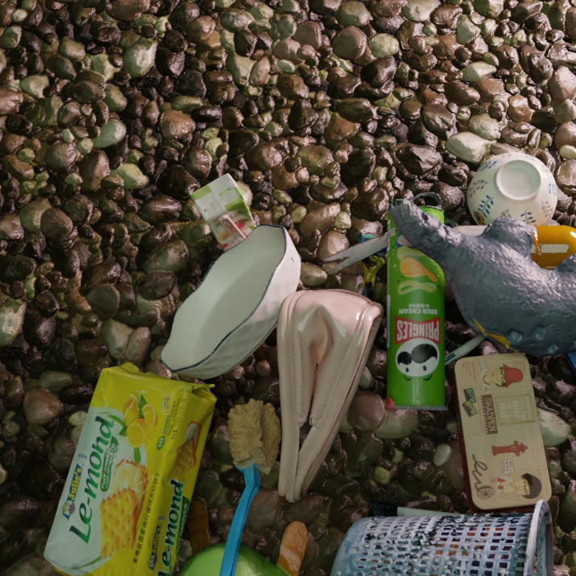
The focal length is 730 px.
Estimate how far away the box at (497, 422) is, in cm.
82.9
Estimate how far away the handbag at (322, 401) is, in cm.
78.9
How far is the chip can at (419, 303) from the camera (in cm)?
85.3
